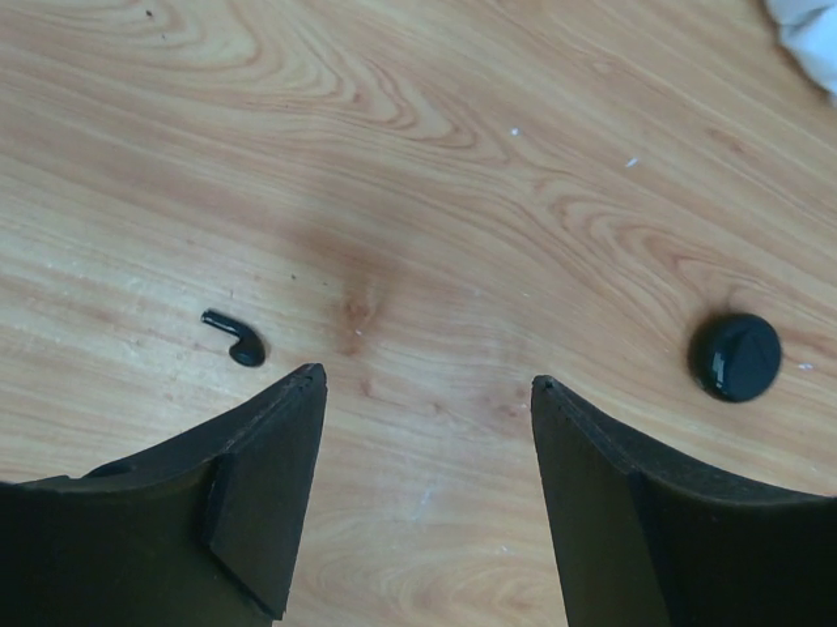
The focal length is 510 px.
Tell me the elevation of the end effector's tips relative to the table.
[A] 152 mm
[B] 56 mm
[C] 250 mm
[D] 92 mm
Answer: [D]
